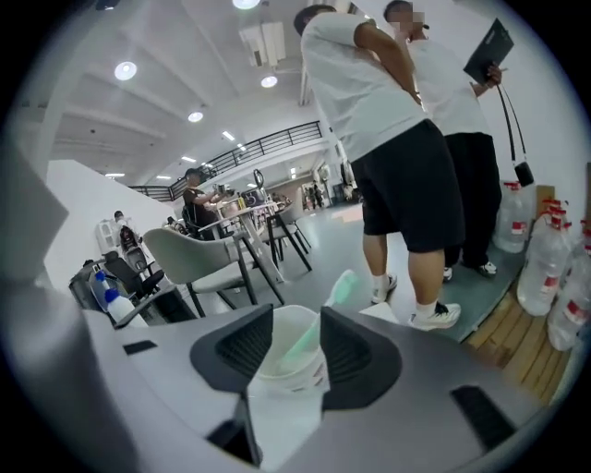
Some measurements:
depth at pixel (179, 229): 319.9 centimeters
the table at (242, 212) observed depth: 110.4 centimeters
measured distance pixel (192, 280) to the table at (242, 212): 70.0 centimeters
pixel (360, 132) distance from viewpoint: 35.5 centimeters
